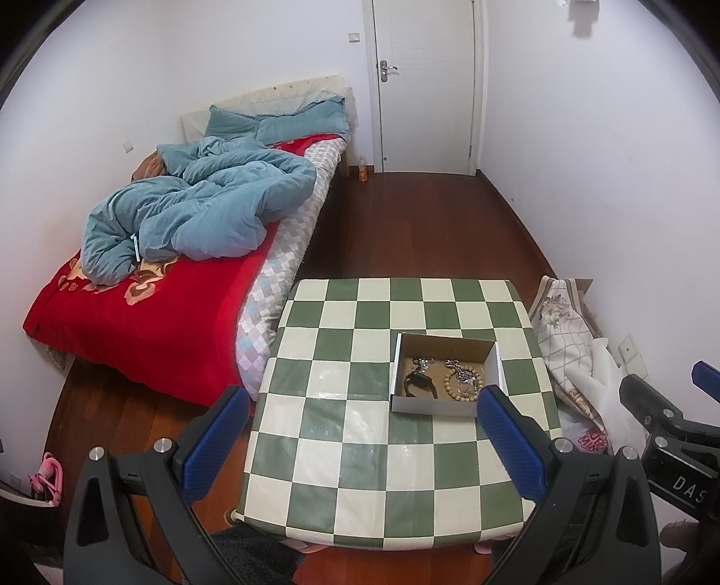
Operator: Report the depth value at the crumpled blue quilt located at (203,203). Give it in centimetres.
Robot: 73.7
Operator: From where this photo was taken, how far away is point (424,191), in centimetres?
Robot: 202.8
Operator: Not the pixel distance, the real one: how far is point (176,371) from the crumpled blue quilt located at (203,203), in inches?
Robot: 20.6
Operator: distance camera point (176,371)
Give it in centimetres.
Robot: 62.3
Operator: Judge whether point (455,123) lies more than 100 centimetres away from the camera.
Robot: yep
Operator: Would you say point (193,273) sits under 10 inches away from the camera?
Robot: nope
